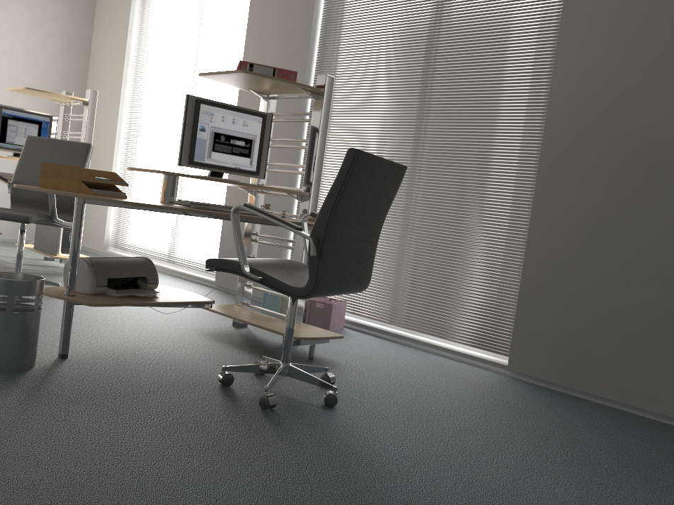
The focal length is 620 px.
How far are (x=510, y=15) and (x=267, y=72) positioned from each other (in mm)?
1555

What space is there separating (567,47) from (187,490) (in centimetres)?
303

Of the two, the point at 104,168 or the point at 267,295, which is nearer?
the point at 267,295

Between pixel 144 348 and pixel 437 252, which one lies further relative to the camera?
pixel 437 252

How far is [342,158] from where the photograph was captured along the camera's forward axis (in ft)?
15.2

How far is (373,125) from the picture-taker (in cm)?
445

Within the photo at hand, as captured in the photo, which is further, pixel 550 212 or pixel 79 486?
pixel 550 212

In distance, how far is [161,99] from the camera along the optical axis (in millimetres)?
6498

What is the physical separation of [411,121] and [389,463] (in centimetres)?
271

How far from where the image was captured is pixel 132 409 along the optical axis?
2.24m

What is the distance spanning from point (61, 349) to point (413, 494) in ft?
5.63

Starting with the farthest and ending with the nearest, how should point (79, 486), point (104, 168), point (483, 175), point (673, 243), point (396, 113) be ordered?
point (104, 168), point (396, 113), point (483, 175), point (673, 243), point (79, 486)

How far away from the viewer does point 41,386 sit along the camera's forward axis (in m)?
2.36

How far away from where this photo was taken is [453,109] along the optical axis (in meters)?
4.02

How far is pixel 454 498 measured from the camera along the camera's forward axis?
1868mm

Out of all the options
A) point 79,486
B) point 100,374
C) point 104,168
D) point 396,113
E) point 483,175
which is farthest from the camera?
point 104,168

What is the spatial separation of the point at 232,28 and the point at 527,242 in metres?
3.63

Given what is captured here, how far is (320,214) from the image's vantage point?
7.73 feet

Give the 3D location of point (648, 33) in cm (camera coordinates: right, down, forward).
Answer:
(160, -113, 318)

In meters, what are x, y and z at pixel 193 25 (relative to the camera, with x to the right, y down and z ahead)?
(-1.39, -2.20, 6.01)

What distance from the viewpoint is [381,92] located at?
442cm

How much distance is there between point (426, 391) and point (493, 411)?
337 mm

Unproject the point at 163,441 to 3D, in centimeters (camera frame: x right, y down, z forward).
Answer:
(-55, 61, 200)
